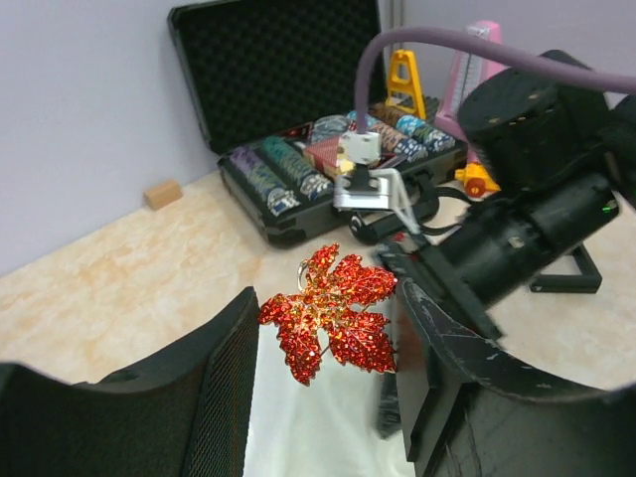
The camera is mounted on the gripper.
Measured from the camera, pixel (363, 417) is 0.377 m away.
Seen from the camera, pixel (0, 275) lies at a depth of 0.584 m.
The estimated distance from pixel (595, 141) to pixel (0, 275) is 0.689 m.
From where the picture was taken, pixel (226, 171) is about 0.646 m away.
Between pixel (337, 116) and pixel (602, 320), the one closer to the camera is pixel (602, 320).
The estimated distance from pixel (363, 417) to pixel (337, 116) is 0.491 m.
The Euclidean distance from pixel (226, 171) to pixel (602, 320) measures 0.515 m.
